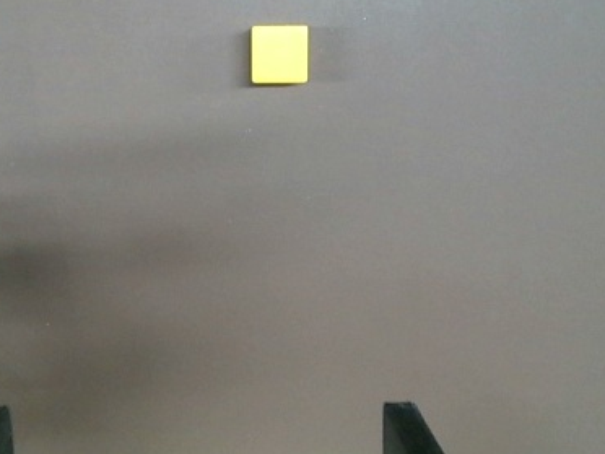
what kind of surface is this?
a plain grey-brown flat surface
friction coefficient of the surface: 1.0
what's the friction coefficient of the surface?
1.0
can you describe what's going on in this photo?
a small yellow square block sits near the top of a plain grey-brown surface. the dark tips of what look like gripper fingers poke in along the bottom edge. there are soft shadows on the left, and the rest of the surface is mostly empty.
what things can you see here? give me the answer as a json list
["yellow block", "dark gripper fingers"]
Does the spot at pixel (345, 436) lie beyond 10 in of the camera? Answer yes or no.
yes
